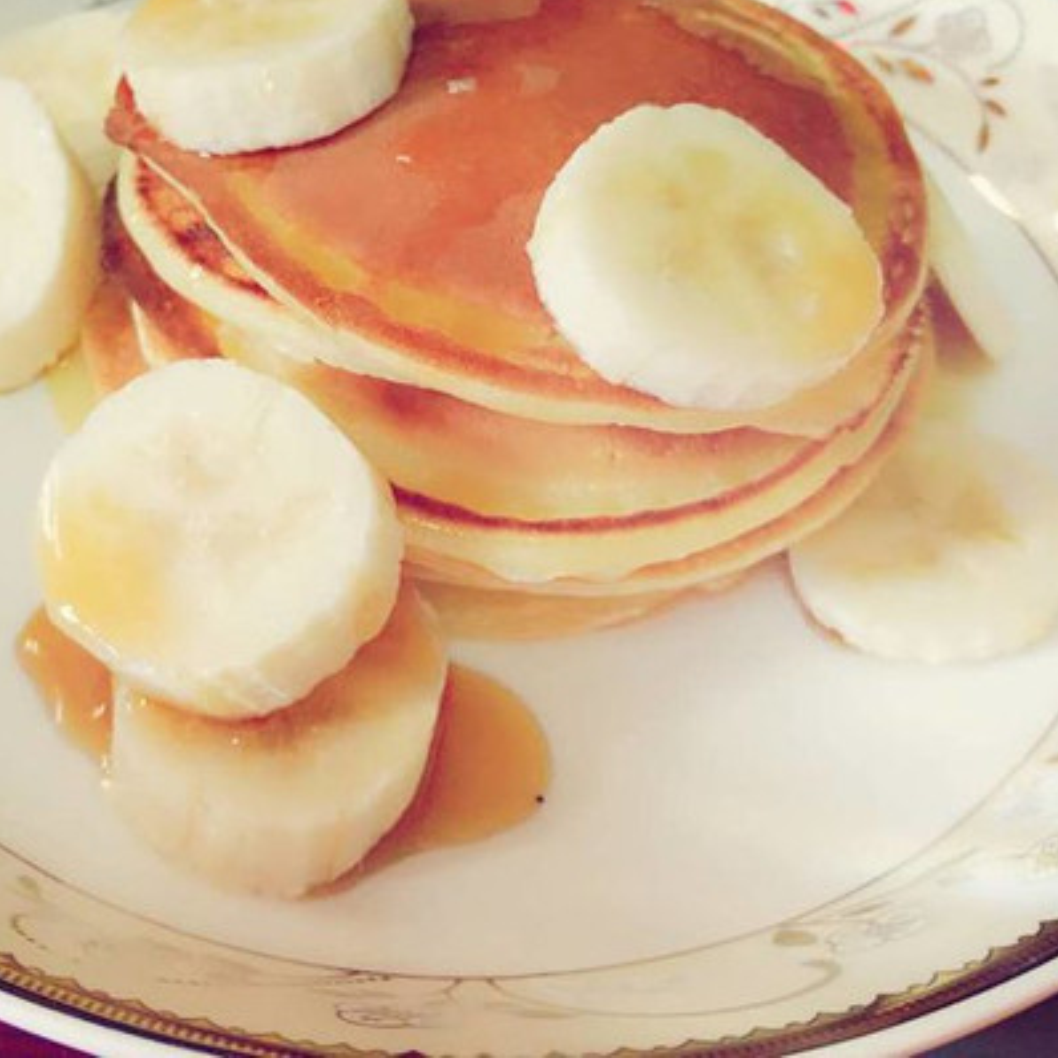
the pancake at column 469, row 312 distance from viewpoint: 21.9 centimeters
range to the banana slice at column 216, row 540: 20.9 centimeters
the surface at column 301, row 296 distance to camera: 22.1 centimeters
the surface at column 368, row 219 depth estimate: 22.5 centimeters
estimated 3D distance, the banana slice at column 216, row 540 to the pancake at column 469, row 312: 3.4 centimeters
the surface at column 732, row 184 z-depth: 22.0 centimeters
